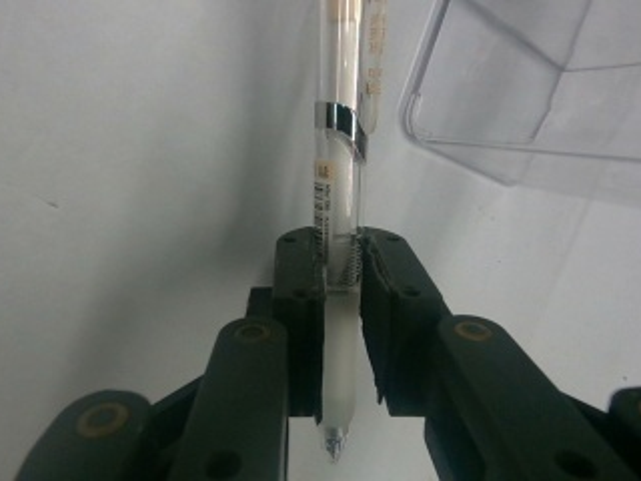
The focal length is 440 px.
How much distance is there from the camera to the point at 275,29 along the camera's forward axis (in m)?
0.108

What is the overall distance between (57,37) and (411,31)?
0.298ft

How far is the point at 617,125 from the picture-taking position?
178 mm

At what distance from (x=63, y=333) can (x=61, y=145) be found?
4.6cm

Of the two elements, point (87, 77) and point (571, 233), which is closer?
point (87, 77)

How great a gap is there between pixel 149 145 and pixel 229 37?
0.032 metres

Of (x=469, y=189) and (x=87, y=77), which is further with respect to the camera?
(x=469, y=189)

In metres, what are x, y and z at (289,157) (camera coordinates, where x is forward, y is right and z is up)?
(0.118, -0.009, 0.023)

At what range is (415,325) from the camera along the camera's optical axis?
0.076 m

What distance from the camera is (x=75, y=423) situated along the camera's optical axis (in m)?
0.052

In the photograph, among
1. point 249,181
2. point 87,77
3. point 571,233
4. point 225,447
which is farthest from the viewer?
point 571,233

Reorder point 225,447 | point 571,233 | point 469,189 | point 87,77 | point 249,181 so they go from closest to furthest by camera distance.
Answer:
point 225,447
point 87,77
point 249,181
point 469,189
point 571,233

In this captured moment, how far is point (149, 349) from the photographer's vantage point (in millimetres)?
114

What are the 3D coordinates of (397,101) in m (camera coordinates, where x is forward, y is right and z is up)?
(0.129, 0.023, 0.041)

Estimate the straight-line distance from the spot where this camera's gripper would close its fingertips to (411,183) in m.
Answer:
0.044

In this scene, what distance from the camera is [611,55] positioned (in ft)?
0.545

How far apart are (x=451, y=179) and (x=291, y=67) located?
6.6 centimetres

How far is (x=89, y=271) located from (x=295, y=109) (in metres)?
0.066

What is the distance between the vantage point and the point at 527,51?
0.481 feet

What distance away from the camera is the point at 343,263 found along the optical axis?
88 mm

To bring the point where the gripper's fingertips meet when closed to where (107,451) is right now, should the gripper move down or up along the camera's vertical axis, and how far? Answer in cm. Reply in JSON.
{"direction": "down", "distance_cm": 1.8}

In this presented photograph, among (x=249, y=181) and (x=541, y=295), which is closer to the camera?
(x=249, y=181)

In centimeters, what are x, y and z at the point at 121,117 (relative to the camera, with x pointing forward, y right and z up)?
(9.7, -4.6, 2.8)

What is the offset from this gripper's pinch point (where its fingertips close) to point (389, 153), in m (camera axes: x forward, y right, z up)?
(0.020, 0.017, 0.033)

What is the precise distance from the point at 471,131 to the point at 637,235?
0.381 ft

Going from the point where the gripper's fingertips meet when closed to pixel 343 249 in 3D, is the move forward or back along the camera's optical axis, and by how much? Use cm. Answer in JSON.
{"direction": "back", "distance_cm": 2.7}

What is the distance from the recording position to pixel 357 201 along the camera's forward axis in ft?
0.270
